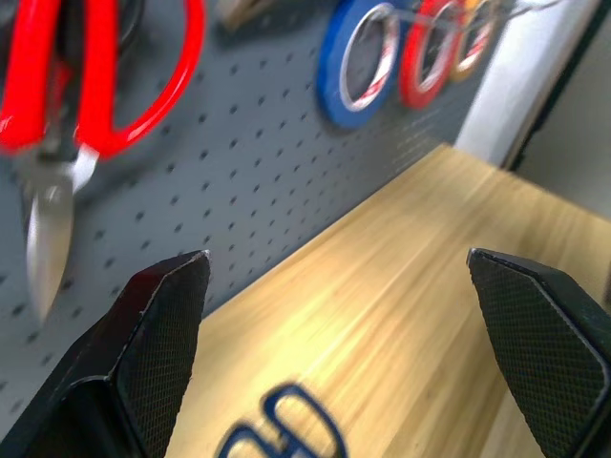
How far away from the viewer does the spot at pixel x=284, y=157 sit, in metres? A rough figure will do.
0.31 m
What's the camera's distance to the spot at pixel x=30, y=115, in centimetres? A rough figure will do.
12 cm
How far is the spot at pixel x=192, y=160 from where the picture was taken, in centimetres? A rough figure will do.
24 cm
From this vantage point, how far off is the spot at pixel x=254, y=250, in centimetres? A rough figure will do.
35 cm
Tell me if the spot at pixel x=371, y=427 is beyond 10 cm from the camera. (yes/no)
yes
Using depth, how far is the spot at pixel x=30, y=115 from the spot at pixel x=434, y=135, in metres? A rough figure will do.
0.55 m
